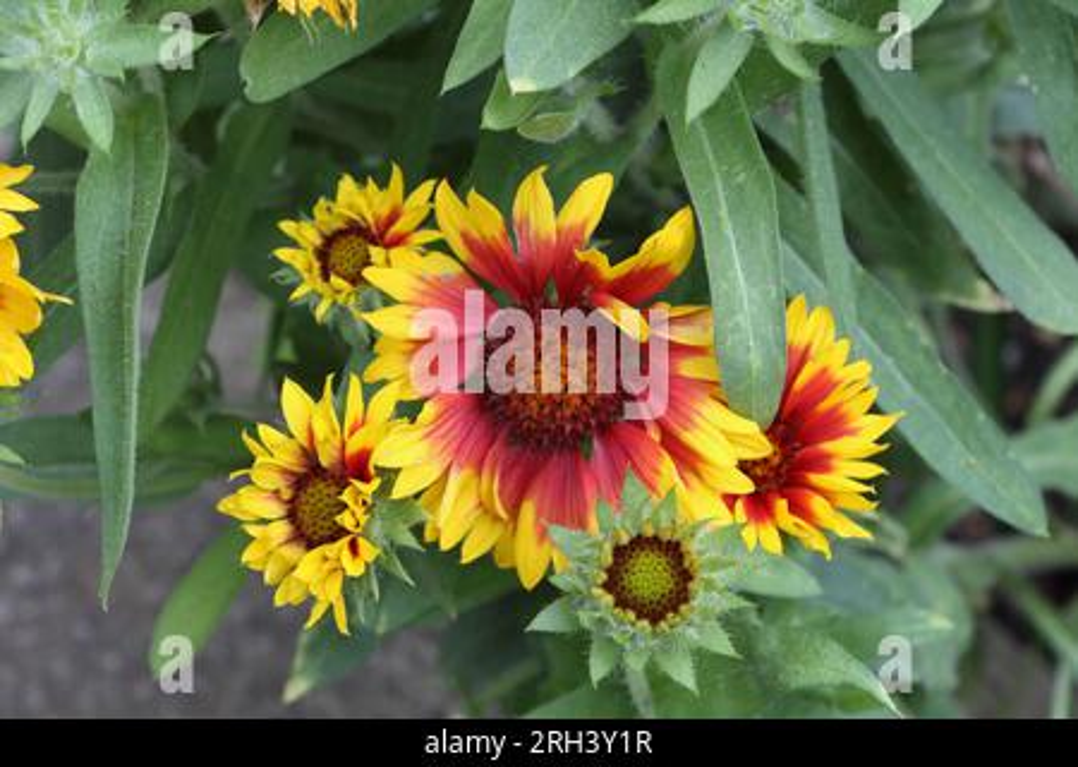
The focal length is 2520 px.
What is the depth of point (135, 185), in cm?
47.9
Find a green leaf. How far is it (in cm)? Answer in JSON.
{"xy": [118, 298], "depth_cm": 47.0}
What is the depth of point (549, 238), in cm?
45.8
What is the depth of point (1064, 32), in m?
0.513
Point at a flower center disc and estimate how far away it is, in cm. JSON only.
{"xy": [559, 403], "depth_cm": 47.1}
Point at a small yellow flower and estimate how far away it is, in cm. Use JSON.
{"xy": [315, 497], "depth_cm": 45.7}
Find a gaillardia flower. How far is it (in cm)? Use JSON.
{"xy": [552, 377], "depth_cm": 46.9}
